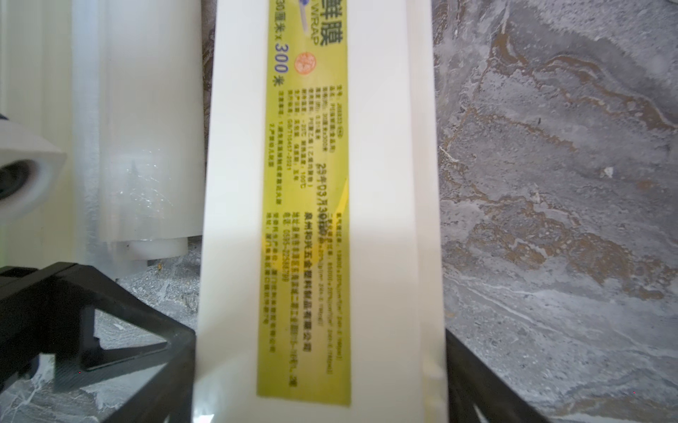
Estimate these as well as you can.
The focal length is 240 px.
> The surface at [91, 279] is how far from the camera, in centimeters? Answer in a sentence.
The surface at [91, 279] appears at a camera distance of 13.5 centimeters.
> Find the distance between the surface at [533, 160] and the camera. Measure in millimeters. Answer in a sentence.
In camera coordinates, the surface at [533, 160] has a depth of 170 millimeters.
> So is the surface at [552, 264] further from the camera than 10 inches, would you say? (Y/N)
N
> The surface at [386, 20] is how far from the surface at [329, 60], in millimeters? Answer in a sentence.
The vector from the surface at [329, 60] to the surface at [386, 20] has a length of 22 millimeters.
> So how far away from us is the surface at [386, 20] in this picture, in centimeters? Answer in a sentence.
Looking through the camera, the surface at [386, 20] is about 8.0 centimeters away.
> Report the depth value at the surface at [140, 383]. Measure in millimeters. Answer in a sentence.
The distance between the lens and the surface at [140, 383] is 229 millimeters.
